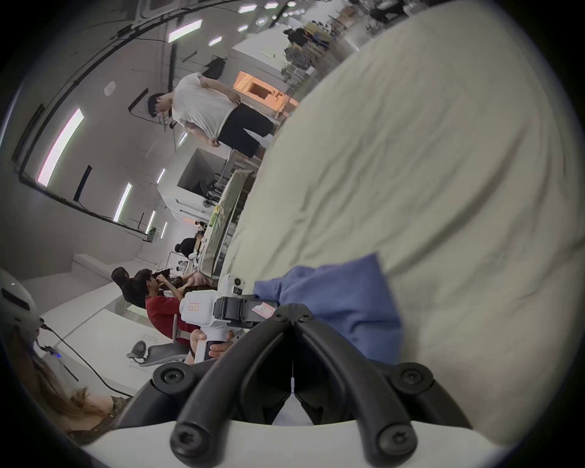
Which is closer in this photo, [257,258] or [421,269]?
[421,269]

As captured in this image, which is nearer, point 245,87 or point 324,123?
point 324,123

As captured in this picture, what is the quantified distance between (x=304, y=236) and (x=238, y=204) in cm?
160.9

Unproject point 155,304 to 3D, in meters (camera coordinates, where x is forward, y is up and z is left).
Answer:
(1.042, -0.566, 1.111)

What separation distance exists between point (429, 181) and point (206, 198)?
6.747 metres

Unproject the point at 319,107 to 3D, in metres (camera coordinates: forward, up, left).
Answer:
(0.553, 0.495, -0.105)

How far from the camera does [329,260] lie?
24.9 centimetres

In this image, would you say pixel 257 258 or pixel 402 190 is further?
pixel 257 258

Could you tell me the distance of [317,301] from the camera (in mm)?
193

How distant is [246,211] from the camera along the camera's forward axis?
90.5 centimetres

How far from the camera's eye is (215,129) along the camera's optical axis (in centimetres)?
125.9

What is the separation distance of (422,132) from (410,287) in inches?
7.92

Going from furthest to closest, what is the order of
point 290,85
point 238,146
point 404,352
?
point 290,85 > point 238,146 > point 404,352

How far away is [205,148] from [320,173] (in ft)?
24.507

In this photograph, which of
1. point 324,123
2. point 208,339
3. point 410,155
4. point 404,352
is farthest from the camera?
point 324,123

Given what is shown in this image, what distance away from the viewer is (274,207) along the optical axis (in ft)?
1.745

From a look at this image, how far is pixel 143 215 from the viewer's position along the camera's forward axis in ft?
19.694

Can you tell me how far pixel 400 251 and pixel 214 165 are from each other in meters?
7.972

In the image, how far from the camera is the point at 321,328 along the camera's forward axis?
78 millimetres

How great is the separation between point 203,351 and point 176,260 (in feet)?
25.415

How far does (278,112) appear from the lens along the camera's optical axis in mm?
5566

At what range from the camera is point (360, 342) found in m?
0.145

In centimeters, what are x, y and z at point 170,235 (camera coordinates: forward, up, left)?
(666.4, -7.3, 556.2)
